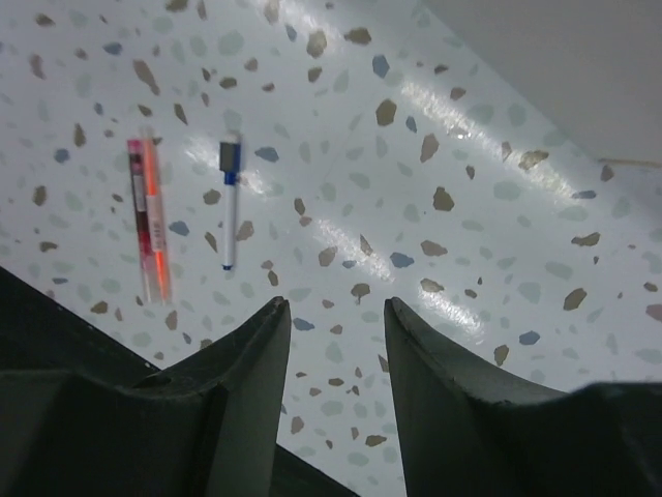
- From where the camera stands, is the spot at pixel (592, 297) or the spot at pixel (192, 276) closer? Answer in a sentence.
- The nearer one is the spot at pixel (592, 297).
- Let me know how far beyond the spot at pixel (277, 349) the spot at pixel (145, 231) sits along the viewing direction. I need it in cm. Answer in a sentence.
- Depth difference is 23.1 cm.
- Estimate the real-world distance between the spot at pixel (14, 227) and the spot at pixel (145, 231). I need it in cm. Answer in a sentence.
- The distance is about 14.0 cm.
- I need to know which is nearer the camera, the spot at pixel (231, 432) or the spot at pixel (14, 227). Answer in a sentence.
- Pretty sure it's the spot at pixel (231, 432).
